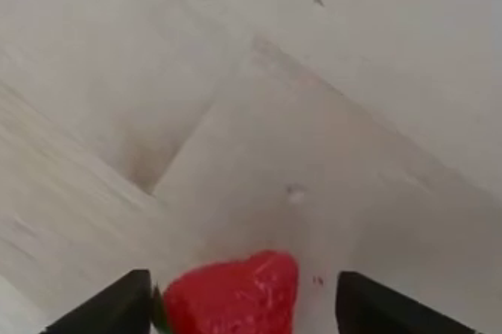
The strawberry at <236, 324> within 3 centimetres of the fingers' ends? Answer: Yes
